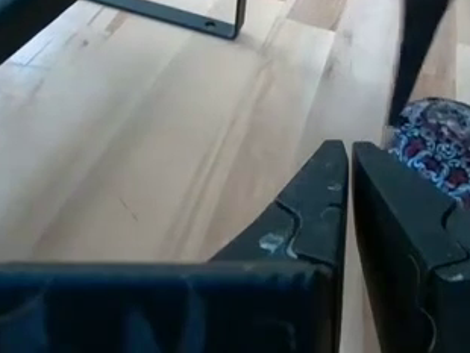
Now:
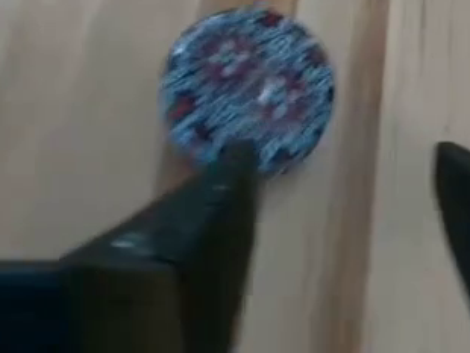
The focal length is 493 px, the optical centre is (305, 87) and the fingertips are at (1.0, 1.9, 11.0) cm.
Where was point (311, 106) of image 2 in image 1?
out of view
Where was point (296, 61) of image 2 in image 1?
out of view
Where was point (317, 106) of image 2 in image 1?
out of view
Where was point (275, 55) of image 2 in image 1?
out of view
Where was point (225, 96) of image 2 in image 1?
[446, 143]
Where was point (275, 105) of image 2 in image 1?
out of view
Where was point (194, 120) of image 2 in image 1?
[427, 154]
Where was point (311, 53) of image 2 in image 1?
out of view
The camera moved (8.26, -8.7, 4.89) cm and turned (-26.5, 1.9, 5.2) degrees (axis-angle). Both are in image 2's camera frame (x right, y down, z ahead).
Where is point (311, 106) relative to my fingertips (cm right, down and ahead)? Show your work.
Same point in image 1: out of view, so can't triangulate
Depth: about 17.4 cm
Right of the camera = (x - centre x) * depth / focal length = (311 - 305) * 17.4 / 493 = 0.2 cm
Down from the camera = (y - centre y) * depth / focal length = (106 - 87) * 17.4 / 493 = 0.7 cm
Offset = (right, down, depth) - fingertips = (0.2, 0.7, 17.4) - (1.0, 1.9, 11.0) = (-0.8, -1.2, 6.4) cm
Would the fingertips close on that exact spot? no
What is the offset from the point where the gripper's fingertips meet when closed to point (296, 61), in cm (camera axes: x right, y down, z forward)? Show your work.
Same point in image 1: out of view, so can't triangulate
Depth: about 18.0 cm
Right of the camera = (x - centre x) * depth / focal length = (296 - 305) * 18.0 / 493 = -0.3 cm
Down from the camera = (y - centre y) * depth / focal length = (61 - 87) * 18.0 / 493 = -0.9 cm
Offset = (right, down, depth) - fingertips = (-0.3, -0.9, 18.0) - (1.0, 1.9, 11.0) = (-1.3, -2.8, 7.0) cm
Would the fingertips close on that exact spot? no
